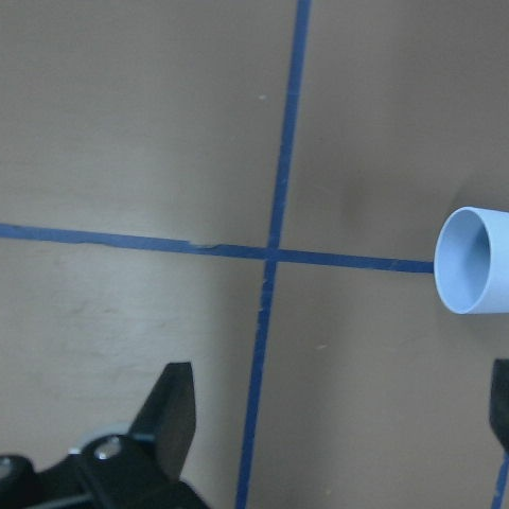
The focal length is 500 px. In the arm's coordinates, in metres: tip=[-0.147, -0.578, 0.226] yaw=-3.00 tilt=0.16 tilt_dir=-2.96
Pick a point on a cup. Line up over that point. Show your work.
Cup: pixel (501, 262)
Going straight down, the gripper lands at: (279, 243)
Gap right in the image ≈ 0.141 m
Gap up in the image ≈ -0.005 m
Image right, in the arm's axes = (cos(yaw), sin(yaw)) = (cos(-3.00), sin(-3.00)) = (-0.990, -0.141)
Image up, in the arm's axes = (-sin(yaw), cos(yaw)) = (0.141, -0.990)
Move = gap right × image right + gap up × image up = 0.141 × (-0.990, -0.141) + (-0.005) × (0.141, -0.990) = (-0.140, -0.015) m
New position = tip + move = (-0.147, -0.578) + (-0.140, -0.015) = (-0.287, -0.593) m
Length of the move = √((-0.140)² + (-0.015)²) = 0.141 m
Lined up before the move (within 0.02 m)? 0.141 ≥ 0.02, so no
